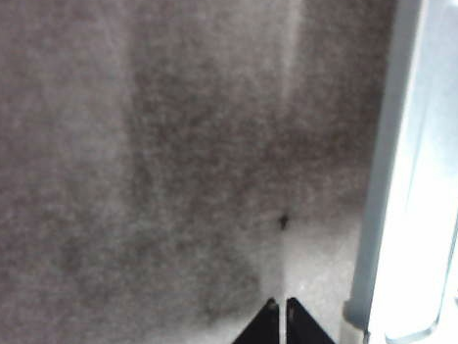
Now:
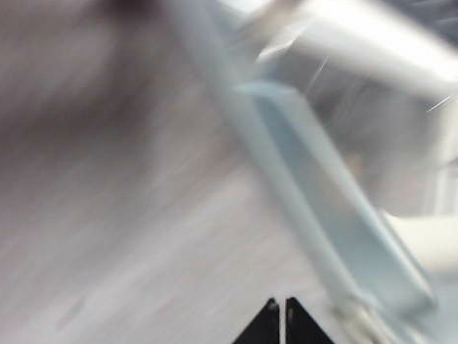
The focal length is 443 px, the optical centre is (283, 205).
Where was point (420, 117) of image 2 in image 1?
out of view
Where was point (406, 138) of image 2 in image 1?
out of view
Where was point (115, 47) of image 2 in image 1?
out of view
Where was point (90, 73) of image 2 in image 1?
out of view
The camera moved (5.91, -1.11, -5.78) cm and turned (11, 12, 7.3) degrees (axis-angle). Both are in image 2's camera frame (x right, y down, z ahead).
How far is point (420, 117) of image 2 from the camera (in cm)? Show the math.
Same point in image 1: out of view, so can't triangulate
Depth by eye: about 39.3 cm
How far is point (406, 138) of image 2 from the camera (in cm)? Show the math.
Same point in image 1: out of view, so can't triangulate
Depth by eye: about 37.7 cm
